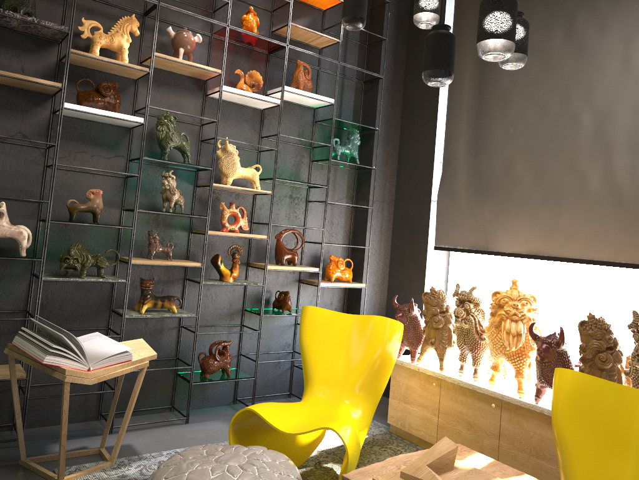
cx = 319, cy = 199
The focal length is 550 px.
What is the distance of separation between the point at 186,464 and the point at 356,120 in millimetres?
3344

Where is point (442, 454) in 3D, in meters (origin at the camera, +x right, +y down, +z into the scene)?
(0.55, 1.14, 2.47)

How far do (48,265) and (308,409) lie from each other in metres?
1.84

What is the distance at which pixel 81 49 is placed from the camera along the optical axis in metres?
3.56

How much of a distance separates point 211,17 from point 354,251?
2248 mm

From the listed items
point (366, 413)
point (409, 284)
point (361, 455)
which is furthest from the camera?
point (409, 284)

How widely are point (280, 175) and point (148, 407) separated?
6.40 ft

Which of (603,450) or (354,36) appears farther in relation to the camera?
(354,36)

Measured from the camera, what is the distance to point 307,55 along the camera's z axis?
461cm

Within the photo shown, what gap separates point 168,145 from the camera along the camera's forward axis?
3.68 m

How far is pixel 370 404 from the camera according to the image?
3.19 metres

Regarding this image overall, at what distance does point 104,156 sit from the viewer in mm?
3647

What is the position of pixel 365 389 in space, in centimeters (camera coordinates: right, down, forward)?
(26, 108, 316)

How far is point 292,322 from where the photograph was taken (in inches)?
178

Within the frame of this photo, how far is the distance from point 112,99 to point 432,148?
255 centimetres

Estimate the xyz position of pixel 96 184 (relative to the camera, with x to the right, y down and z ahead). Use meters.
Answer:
(-1.46, -0.10, 3.61)

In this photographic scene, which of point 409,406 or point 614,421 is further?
point 409,406

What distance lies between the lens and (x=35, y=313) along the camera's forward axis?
316 cm

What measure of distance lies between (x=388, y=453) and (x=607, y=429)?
1.74 m

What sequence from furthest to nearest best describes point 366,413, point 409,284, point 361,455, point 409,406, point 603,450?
point 409,284 > point 409,406 > point 361,455 > point 366,413 > point 603,450

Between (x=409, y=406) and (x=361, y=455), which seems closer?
(x=361, y=455)

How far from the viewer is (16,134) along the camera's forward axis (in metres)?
3.34

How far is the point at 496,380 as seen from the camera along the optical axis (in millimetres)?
3453
